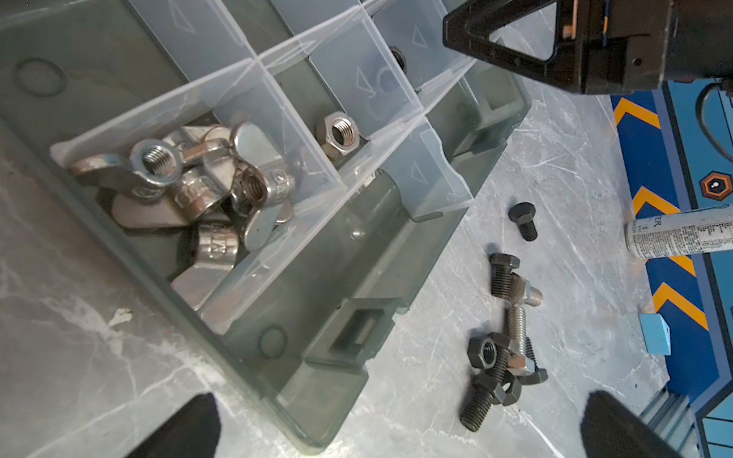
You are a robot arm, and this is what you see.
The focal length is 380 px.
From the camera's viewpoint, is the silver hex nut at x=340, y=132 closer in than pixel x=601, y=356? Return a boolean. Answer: True
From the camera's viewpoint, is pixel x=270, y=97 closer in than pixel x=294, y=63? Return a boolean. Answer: True
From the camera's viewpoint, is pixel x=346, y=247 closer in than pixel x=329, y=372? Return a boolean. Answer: False
